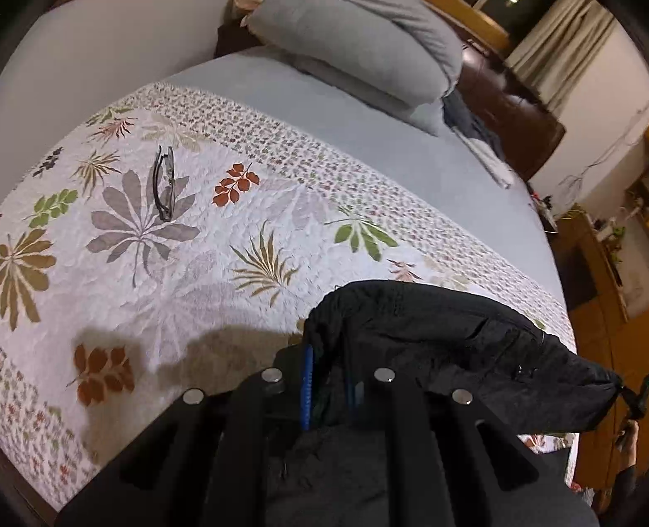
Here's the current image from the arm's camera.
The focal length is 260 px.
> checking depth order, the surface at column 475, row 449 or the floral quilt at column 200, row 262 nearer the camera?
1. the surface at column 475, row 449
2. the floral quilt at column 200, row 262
1
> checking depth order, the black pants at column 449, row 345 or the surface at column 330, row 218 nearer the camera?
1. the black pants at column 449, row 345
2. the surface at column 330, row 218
1
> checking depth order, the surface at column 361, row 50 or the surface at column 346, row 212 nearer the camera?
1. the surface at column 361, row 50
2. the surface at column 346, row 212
2
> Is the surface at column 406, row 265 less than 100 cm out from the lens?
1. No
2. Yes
2
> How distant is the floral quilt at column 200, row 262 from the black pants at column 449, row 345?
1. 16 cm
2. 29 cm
2
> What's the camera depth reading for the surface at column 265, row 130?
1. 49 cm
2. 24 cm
1
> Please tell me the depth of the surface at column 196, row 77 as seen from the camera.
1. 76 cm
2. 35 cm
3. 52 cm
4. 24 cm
3
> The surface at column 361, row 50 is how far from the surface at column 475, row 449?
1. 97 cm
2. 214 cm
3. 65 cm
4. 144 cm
1
